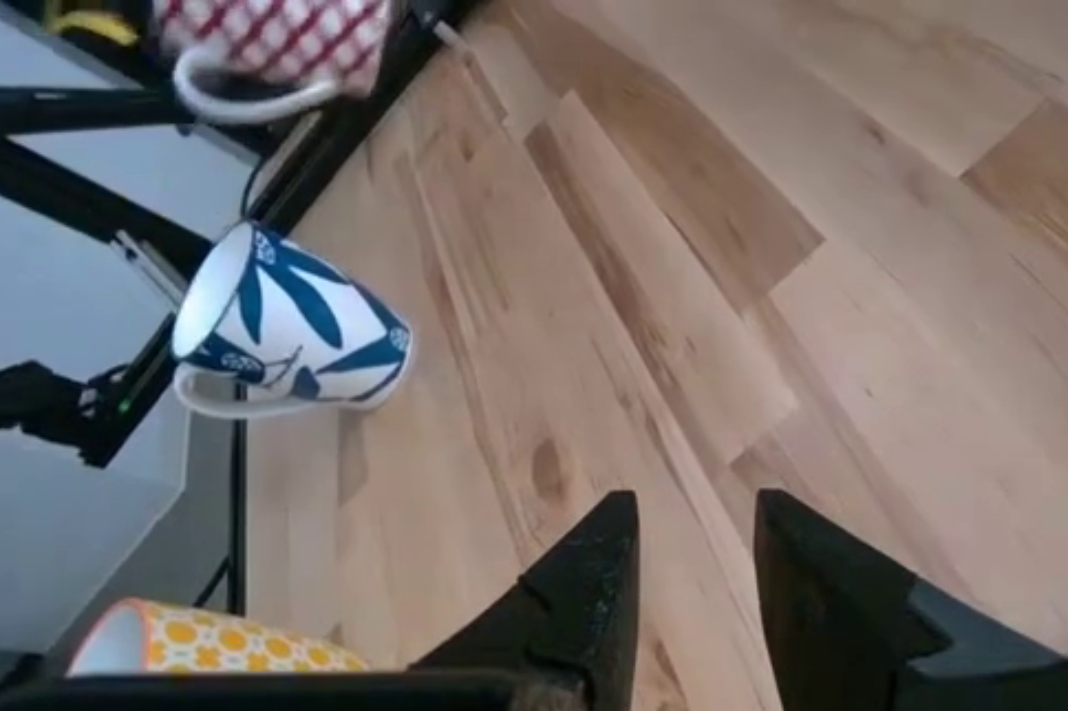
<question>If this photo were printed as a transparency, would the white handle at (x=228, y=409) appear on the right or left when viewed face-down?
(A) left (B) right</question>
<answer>B</answer>
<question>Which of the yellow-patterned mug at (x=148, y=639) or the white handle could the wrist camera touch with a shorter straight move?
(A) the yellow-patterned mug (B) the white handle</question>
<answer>A</answer>
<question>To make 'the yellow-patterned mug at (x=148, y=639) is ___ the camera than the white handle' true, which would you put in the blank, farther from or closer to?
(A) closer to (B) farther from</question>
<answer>A</answer>
